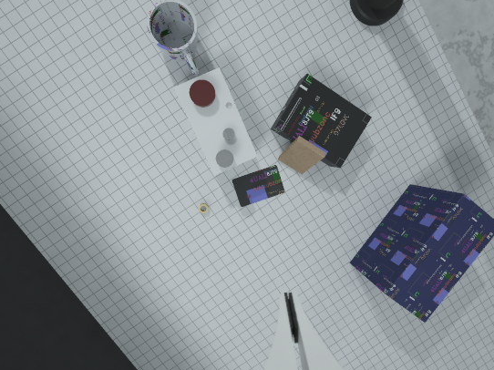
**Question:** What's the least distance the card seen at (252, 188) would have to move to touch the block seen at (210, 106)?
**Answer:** Approximately 2.3 centimetres.

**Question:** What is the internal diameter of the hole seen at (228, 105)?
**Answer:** Approximately 1.0 centimetres.

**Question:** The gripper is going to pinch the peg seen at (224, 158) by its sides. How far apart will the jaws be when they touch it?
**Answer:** Approximately 2.7 centimetres.

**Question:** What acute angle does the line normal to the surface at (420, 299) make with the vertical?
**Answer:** Approximately 0°.

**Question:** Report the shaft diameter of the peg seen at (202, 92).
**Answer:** Approximately 3.8 centimetres.

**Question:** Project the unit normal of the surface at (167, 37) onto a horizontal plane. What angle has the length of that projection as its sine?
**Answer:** Approximately 0°.

